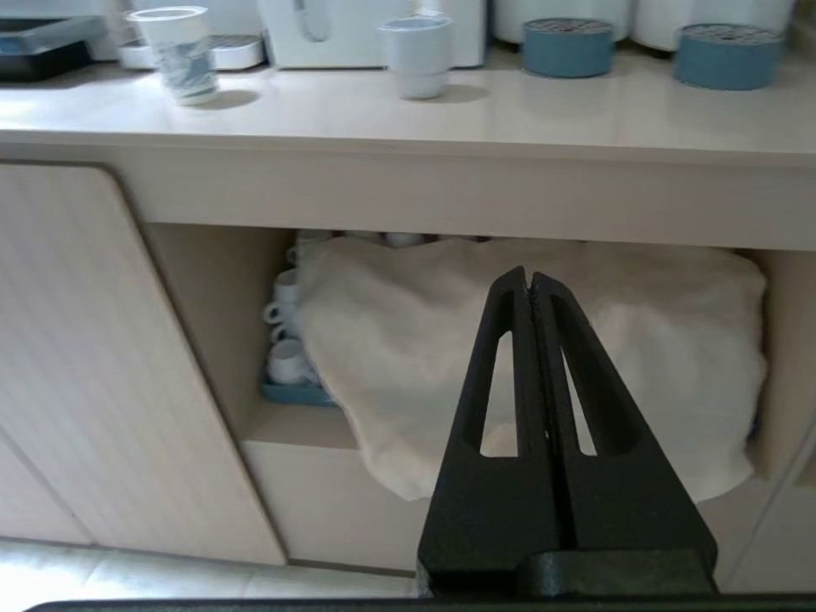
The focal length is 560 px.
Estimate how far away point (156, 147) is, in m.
0.567
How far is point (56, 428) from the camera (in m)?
0.889
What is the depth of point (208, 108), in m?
0.619
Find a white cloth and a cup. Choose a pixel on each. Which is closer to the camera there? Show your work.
White cloth: pixel (391, 307), depth ≈ 85.8 cm
Cup: pixel (417, 36), depth ≈ 58.9 cm
Depths: 58.9 < 85.8
Answer: cup
